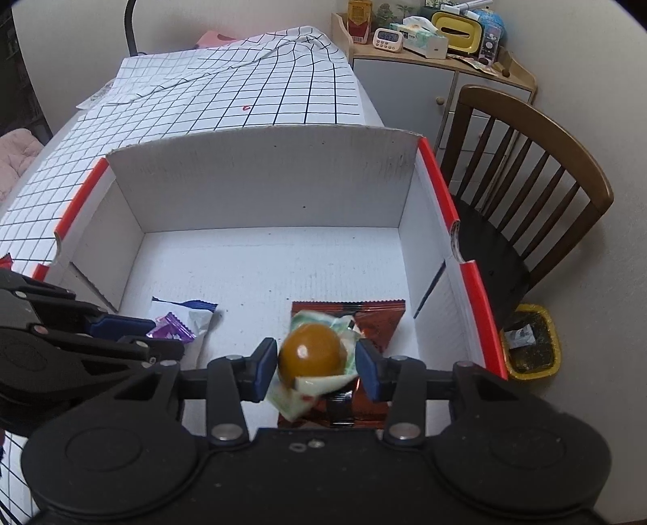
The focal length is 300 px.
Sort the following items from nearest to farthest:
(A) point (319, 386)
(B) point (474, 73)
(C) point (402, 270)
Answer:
(A) point (319, 386)
(C) point (402, 270)
(B) point (474, 73)

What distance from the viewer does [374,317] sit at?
192mm

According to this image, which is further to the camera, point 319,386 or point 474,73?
point 474,73

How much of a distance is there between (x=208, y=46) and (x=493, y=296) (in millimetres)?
1092

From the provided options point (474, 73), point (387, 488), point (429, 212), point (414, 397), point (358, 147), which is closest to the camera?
point (387, 488)

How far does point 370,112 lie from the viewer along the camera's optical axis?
17.27 inches

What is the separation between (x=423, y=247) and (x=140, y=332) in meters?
0.206

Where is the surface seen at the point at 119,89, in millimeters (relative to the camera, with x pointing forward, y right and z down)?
(594, -566, -532)

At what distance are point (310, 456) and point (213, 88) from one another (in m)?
0.683

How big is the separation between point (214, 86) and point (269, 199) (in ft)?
1.542

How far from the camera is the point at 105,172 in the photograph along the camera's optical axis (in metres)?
0.207

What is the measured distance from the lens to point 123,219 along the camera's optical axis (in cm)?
24.8

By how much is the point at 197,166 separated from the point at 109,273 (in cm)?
12.7

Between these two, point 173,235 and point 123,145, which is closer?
point 173,235

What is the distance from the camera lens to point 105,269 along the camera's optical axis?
0.723 feet

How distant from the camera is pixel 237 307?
0.809ft

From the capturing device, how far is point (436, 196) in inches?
7.01

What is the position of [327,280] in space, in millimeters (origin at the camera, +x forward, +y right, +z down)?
(261, 8, 4)

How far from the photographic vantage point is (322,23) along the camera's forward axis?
743 millimetres

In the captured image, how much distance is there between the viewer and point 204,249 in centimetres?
28.0

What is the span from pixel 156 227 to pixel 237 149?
5.33 inches

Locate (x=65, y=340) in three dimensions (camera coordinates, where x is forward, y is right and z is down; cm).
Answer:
(9.0, -10.6, 2.7)
